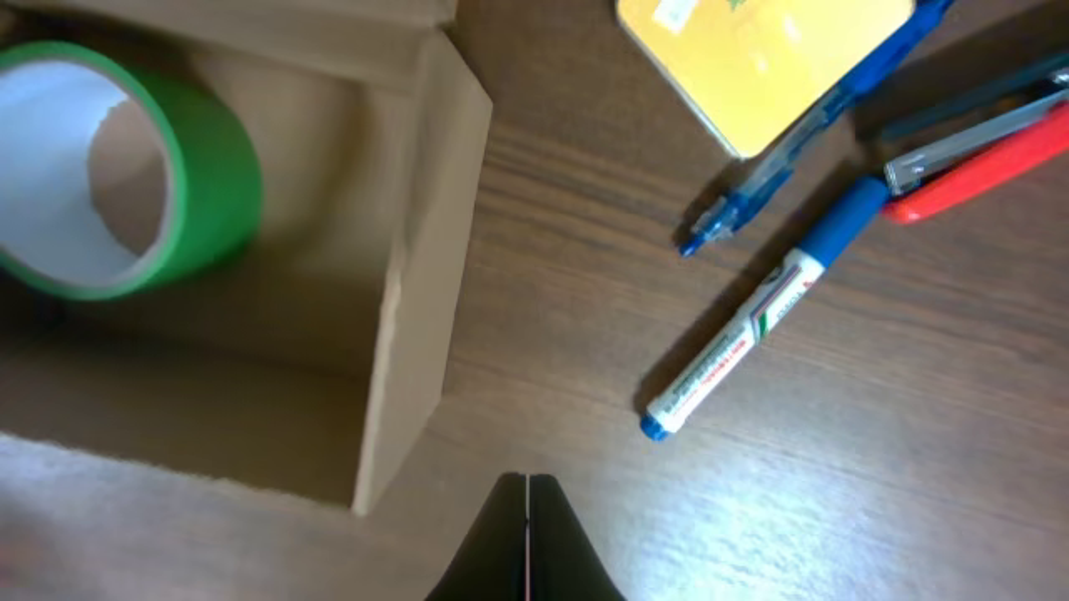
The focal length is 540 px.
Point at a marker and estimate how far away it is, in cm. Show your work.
Position in the image: (785, 286)
Endpoints: (648, 436), (881, 181)
Size in the image = sqrt((881 - 648)^2 + (436 - 181)^2) = 345 px
Real size ≈ 13.9 cm
Distance from the camera = focal length * real size / size in the image = 540 * 13.9 / 345 = 21.8 cm
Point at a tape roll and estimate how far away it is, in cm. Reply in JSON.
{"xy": [131, 189], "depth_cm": 24.5}
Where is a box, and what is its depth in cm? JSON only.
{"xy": [251, 376], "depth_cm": 23.6}
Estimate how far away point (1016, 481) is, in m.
0.24
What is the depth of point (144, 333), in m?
0.26
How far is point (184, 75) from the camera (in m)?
0.23
